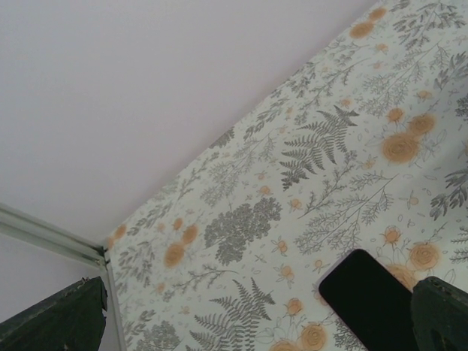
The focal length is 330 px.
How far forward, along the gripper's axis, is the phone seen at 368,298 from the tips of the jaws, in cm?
18.2 cm.
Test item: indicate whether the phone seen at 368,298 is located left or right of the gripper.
Right.
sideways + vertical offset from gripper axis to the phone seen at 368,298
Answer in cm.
Right 11.7 cm; down 18.2 cm.
